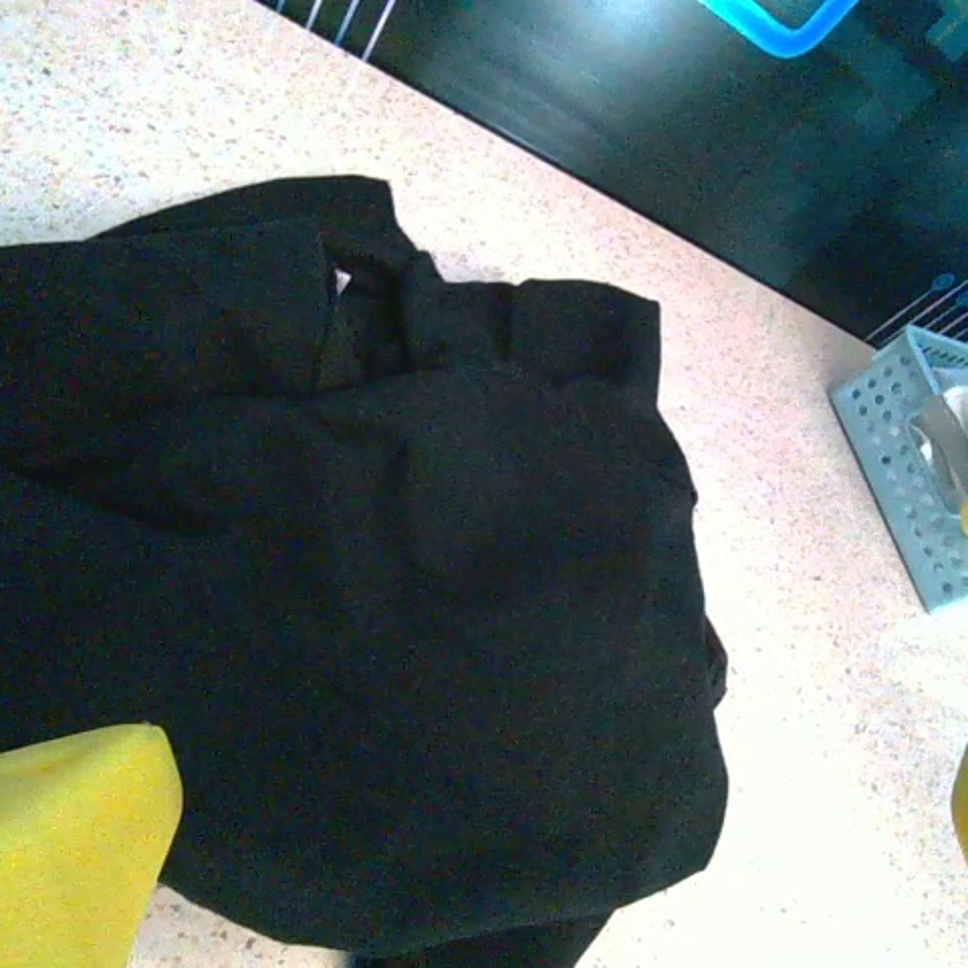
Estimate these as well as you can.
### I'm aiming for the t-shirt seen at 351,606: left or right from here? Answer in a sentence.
With respect to the fingers, the t-shirt seen at 351,606 is located on the left.

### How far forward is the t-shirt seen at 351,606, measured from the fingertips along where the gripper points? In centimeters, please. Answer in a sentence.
The axial distance from the jaws to the t-shirt seen at 351,606 is 11.4 centimeters.

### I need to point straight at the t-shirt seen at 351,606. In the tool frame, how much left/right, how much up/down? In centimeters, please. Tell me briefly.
Move 6.0 centimeters to the left and 6.0 centimeters down.

